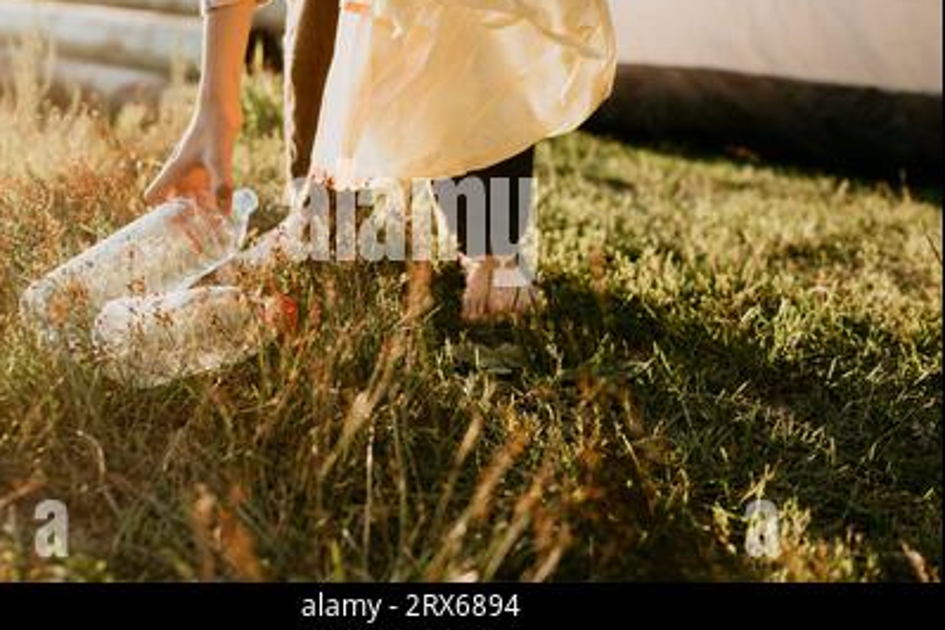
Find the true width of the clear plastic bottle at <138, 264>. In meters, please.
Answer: 0.09 m
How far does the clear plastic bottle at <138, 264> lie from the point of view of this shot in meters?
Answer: 2.10 m
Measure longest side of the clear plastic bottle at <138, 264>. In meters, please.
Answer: 0.31 m
